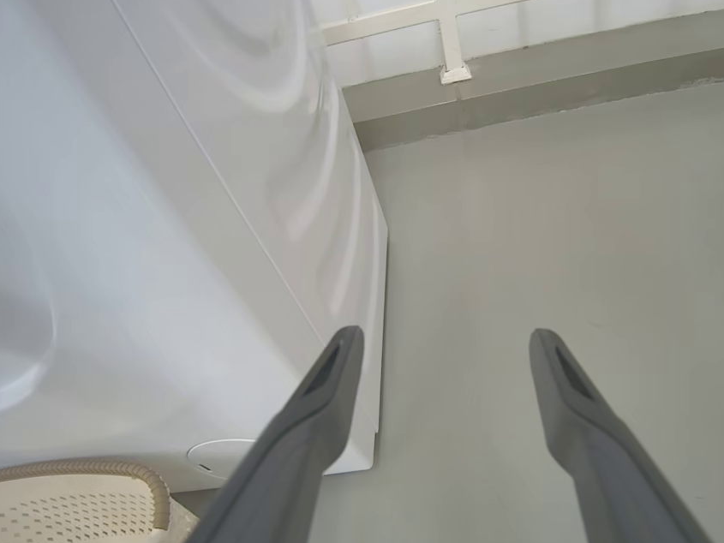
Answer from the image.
quick check: the surface at (290, 435) or the surface at (332, 119) closer to cam?

The surface at (290, 435)

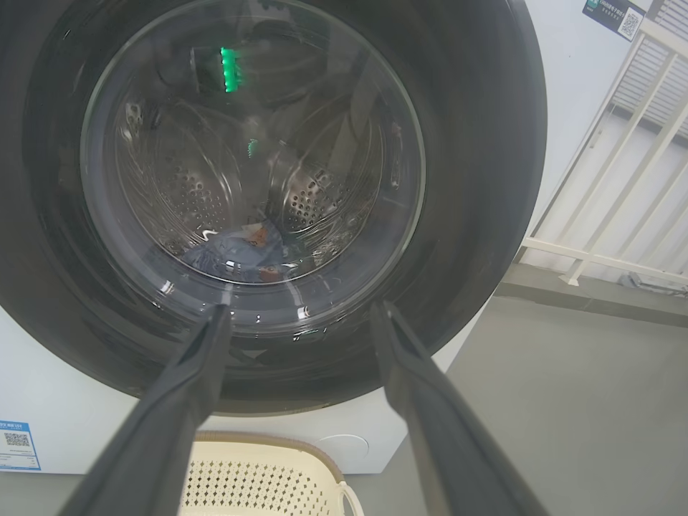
quick check: the surface at (679, 365) or the surface at (115, 394) closer to cam?

The surface at (115, 394)

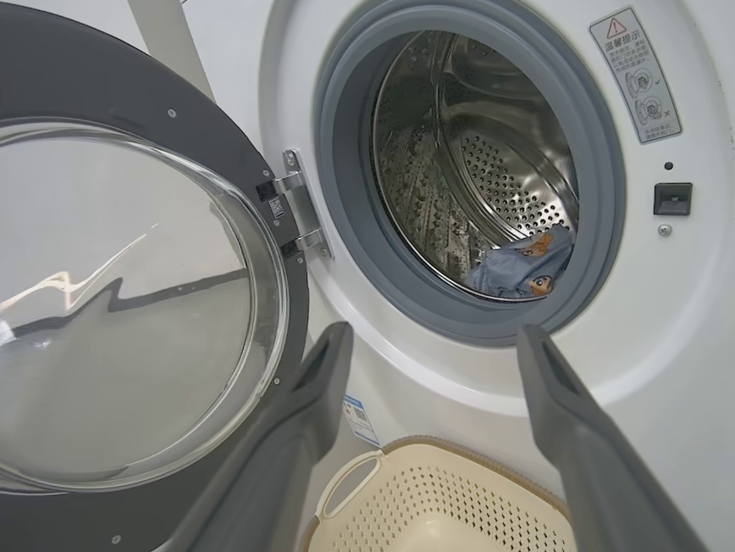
quick check: the surface at (228, 109) or the surface at (720, 471) closer to cam?

The surface at (720, 471)

